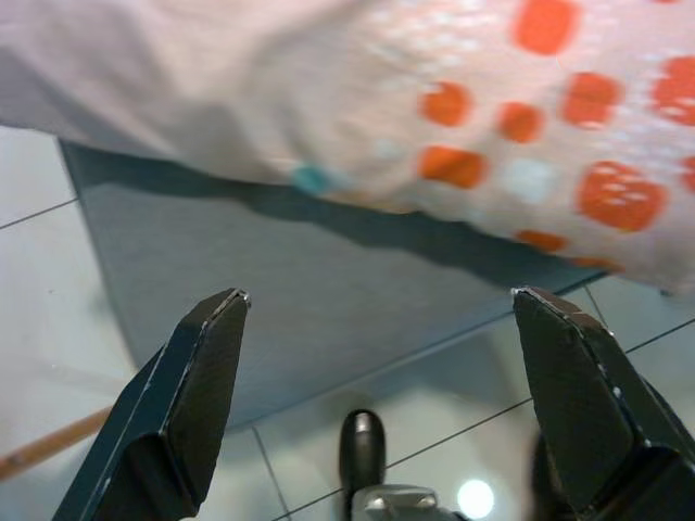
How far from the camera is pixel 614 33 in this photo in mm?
187

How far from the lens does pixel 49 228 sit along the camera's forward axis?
0.676 metres

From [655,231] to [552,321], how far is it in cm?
16.2

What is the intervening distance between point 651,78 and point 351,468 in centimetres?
58.1

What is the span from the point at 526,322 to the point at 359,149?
0.469ft

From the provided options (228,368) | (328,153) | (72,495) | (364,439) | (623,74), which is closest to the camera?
(72,495)

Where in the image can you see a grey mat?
(270, 314)

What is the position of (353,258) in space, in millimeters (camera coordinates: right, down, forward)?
(2, 0, 299)

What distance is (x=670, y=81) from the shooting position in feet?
0.615

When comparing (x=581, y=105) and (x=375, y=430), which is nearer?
(x=581, y=105)

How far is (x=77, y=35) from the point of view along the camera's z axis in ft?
0.716

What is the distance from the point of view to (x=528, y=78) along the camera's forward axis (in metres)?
0.194

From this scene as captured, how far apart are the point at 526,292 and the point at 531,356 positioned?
0.053 feet

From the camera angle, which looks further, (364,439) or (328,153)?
(364,439)

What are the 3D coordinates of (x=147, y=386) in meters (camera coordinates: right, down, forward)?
(-0.035, 0.022, 0.076)

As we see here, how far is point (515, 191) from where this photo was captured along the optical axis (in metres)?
0.219

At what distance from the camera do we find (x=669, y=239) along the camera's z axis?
216 mm

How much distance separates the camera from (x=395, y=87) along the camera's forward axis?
207mm
